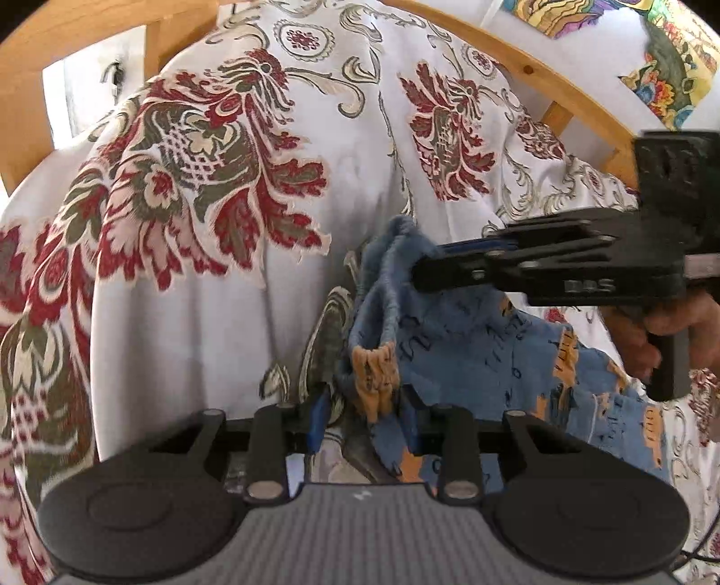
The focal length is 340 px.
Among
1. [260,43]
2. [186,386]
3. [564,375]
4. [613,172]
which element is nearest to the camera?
[186,386]

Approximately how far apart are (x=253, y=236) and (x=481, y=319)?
0.171 meters

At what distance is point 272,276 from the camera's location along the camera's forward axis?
0.451ft

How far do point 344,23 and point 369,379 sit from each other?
33.6 cm

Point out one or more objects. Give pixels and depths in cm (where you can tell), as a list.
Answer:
- colourful cloth (666, 58)
- floral bedspread (189, 288): 10.6 cm
- pants (471, 351): 23.7 cm

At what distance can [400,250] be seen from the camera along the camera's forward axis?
178 mm

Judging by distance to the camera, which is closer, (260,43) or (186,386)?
(186,386)

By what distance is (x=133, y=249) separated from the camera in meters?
0.092

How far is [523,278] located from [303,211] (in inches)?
4.42

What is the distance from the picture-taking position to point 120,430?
0.071 metres

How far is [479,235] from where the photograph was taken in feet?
1.052

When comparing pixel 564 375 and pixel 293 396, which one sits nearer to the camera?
pixel 293 396

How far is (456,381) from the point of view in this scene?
22.1 centimetres

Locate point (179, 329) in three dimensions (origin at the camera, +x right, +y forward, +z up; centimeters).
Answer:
(-6.1, 9.9, -0.6)

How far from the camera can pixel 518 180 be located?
39.6 centimetres

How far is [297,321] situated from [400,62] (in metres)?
0.293

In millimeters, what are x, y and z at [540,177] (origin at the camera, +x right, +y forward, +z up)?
(257, 415, 196)

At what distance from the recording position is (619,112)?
476mm
